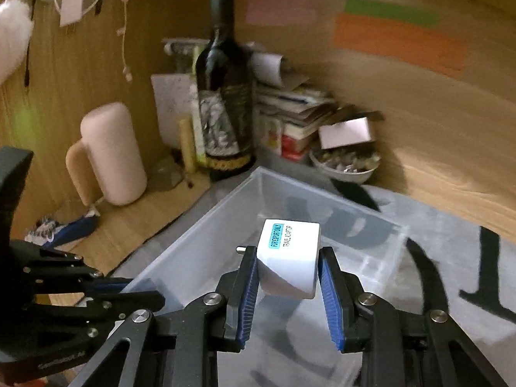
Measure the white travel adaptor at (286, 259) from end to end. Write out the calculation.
Actual size ~ 4.1 cm
Edge pixels: (284, 296), (290, 220)
Apparent size = sqrt((290 - 284)**2 + (296 - 220)**2) = 76 px
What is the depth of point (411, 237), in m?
0.280
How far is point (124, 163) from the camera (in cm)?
29.2
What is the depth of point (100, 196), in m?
0.324
